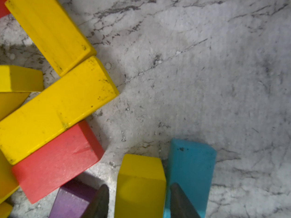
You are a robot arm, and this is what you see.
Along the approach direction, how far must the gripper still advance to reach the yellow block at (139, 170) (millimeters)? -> The yellow block at (139, 170): 8 millimeters.
